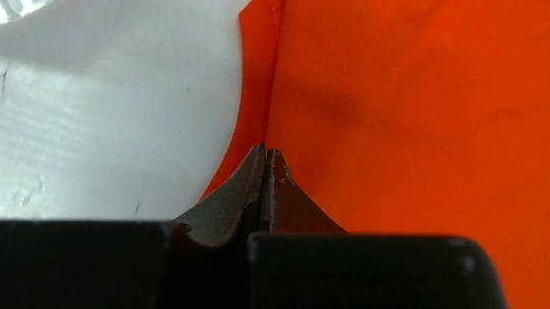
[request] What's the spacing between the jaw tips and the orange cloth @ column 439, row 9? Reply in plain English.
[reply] Measured from the fingertips, the orange cloth @ column 439, row 9 is 16.9 centimeters away.
